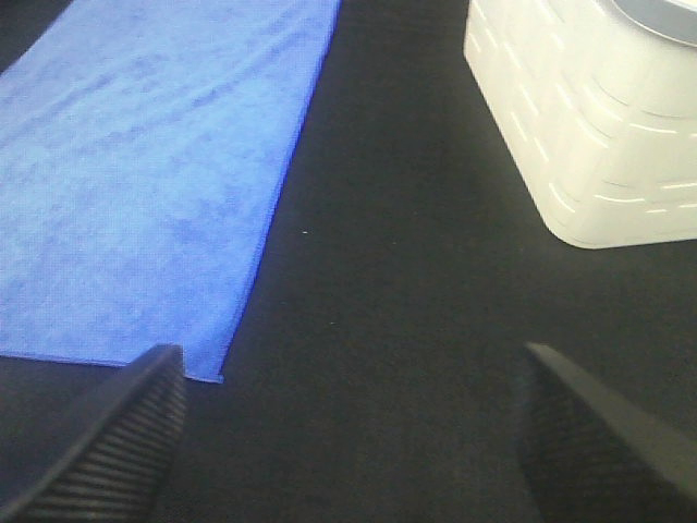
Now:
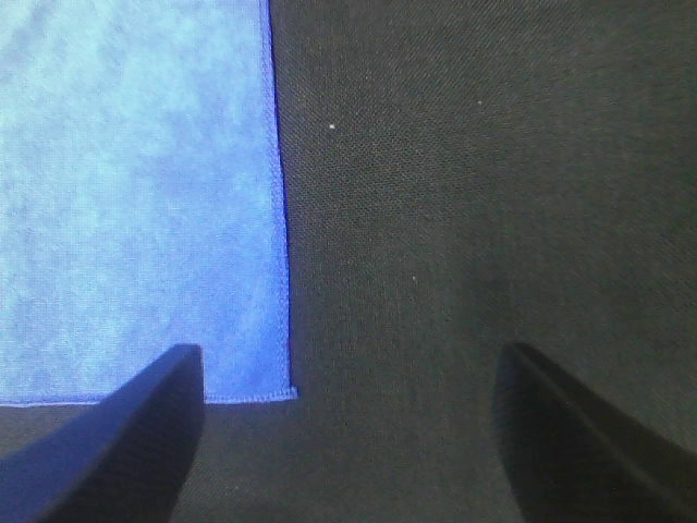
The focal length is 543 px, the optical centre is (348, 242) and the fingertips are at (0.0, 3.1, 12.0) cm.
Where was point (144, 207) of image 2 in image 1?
[156, 244]
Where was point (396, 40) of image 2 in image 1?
[363, 206]
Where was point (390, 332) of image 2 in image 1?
[304, 353]
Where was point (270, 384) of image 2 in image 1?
[206, 368]
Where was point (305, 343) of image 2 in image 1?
[240, 350]
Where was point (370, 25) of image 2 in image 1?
[349, 195]
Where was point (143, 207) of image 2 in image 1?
[155, 244]
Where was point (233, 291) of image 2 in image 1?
[200, 305]
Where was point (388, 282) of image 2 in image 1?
[313, 322]
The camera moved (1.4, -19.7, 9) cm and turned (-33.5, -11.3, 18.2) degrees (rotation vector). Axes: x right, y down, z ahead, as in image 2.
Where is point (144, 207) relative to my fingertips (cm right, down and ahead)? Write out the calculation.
In image 1: (156, 244)
Lens distortion: small
Without the rotation = (156, 244) rotated by (33.5, 11.3, -18.2) degrees = (208, -44)
Parallax in y = -44 − 207 = -251 px
Pixels from centre = -44 − 242 = -286 px
Depth = (focal length × move down − pixels from centre × move ahead) ÷ parallax = (543 × (-19.7) − (-286) × 9) ÷ (-251) = (-10697.1 − (-2574)) ÷ (-251) = -8123.1 ÷ (-251) = 32.4 cm
Right of the camera = (x − centre x) × depth ÷ focal length = (144 − 348) × 32.4 ÷ 543 = -12.2 cm
Down from the camera = (y − centre y) × depth ÷ focal length = (207 − 242) × 32.4 ÷ 543 = -2.1 cm
From the fingertips = (right, down, depth) − fingertips = (-12.2, -2.1, 32.4) − (0.0, 3.1, 12.0) = (-12.2, -5.2, 20.4) cm
Between the fingers? no
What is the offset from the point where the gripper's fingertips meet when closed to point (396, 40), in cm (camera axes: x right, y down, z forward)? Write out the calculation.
In image 1: (363, 206)
Lens distortion: small
Without the rotation = (363, 206) rotated by (33.5, 11.3, -18.2) degrees = (415, -197)
Parallax in y = -197 − 40 = -237 px
Pixels from centre = -197 − 242 = -439 px
Depth = (focal length × move down − pixels from centre × move ahead) ÷ parallax = (543 × (-19.7) − (-439) × 9) ÷ (-237) = (-10697.1 − (-3951)) ÷ (-237) = -6746.1 ÷ (-237) = 28.5 cm
Right of the camera = (x − centre x) × depth ÷ focal length = (396 − 348) × 28.5 ÷ 543 = 2.5 cm
Down from the camera = (y − centre y) × depth ÷ focal length = (40 − 242) × 28.5 ÷ 543 = -10.6 cm
From the fingertips = (right, down, depth) − fingertips = (2.5, -10.6, 28.5) − (0.0, 3.1, 12.0) = (2.5, -13.7, 16.5) cm
Between the fingers? no
